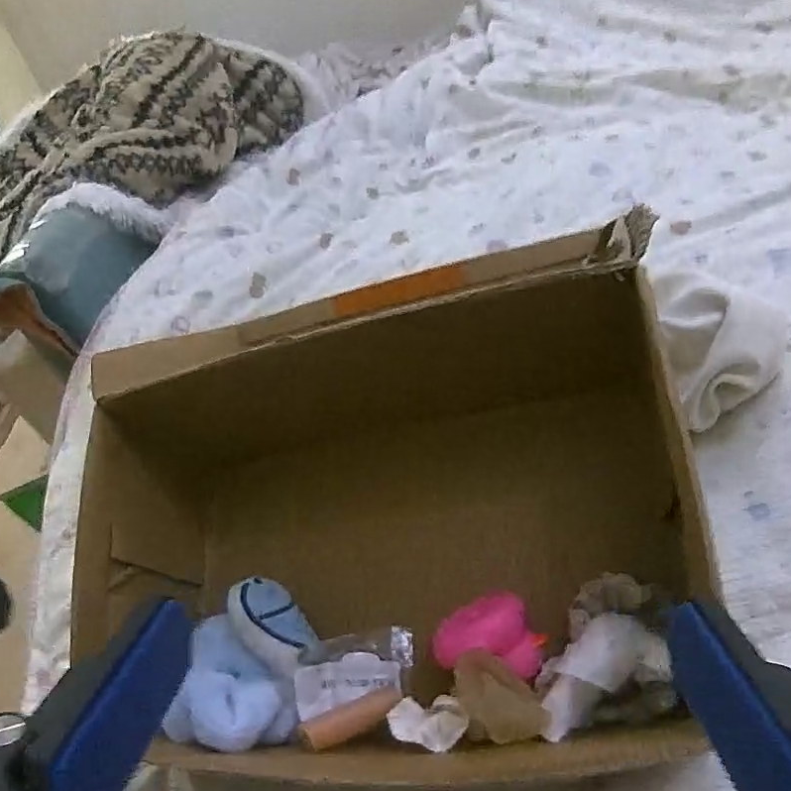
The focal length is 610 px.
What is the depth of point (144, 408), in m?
0.304
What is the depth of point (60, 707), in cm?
7.2
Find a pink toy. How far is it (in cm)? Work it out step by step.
Location: (485, 628)
Edges: (438, 624), (546, 642)
Size in the image = √((546 - 438)² + (642 - 624)²) = 109 px
True size ≈ 5.0 cm
Depth = focal length × true size / size in the image = 610 × 5.0 / 109 = 28.0 cm
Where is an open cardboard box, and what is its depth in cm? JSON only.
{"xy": [381, 381], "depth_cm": 30.1}
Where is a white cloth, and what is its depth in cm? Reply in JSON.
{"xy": [728, 351], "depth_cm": 30.1}
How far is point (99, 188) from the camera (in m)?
0.629
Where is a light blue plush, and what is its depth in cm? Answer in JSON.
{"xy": [232, 693], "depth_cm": 25.5}
